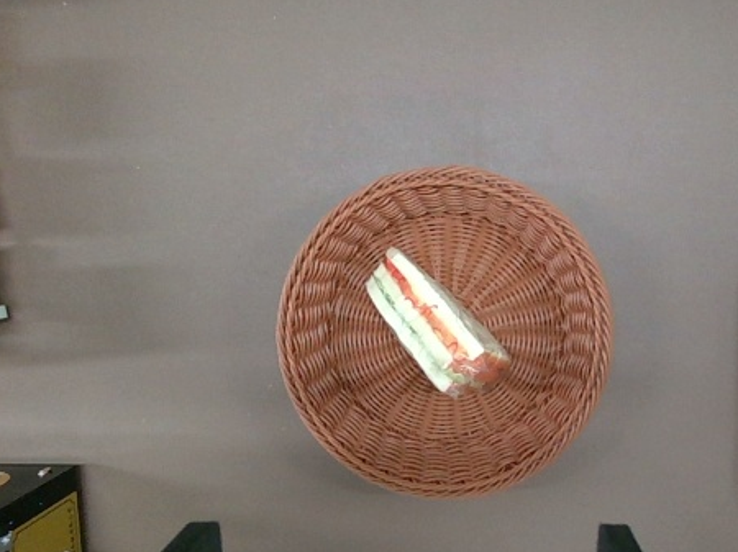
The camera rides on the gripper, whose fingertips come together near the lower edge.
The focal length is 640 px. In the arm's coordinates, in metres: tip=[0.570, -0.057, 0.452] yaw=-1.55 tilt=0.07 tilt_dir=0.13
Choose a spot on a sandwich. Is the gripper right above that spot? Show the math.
Sandwich: pixel (433, 326)
Spot straight below the gripper: (447, 356)
Gap right in the image ≈ -0.012 m
Gap up in the image ≈ 0.021 m
Image right, in the arm's axes = (cos(yaw), sin(yaw)) = (cos(-1.55), sin(-1.55)) = (0.021, -1.000)
Image up, in the arm's axes = (-sin(yaw), cos(yaw)) = (1.000, 0.021)
Move = gap right × image right + gap up × image up = -0.012 × (0.021, -1.000) + 0.021 × (1.000, 0.021) = (0.021, 0.012) m
New position = tip + move = (0.570, -0.057) + (0.021, 0.012) = (0.591, -0.045) m
Distance to move = √(0.021² + 0.012²) = 0.024 m
Lined up (within 0.02 m)? 0.024 ≥ 0.02, so no
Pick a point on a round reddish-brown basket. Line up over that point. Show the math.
Round reddish-brown basket: pixel (328, 403)
Spot straight below the gripper: (447, 356)
Gap right in the image ≈ -0.113 m
Gap up in the image ≈ -0.056 m
Image right, in the arm's axes = (cos(yaw), sin(yaw)) = (cos(-1.55), sin(-1.55)) = (0.021, -1.000)
Image up, in the arm's axes = (-sin(yaw), cos(yaw)) = (1.000, 0.021)
Move = gap right × image right + gap up × image up = -0.113 × (0.021, -1.000) + (-0.056) × (1.000, 0.021) = (-0.058, 0.112) m
New position = tip + move = (0.570, -0.057) + (-0.058, 0.112) = (0.512, 0.055) m
Distance to move = √((-0.058)² + 0.112²) = 0.126 m
Lined up before the move (within 0.02 m)? 0.126 ≥ 0.02, so no
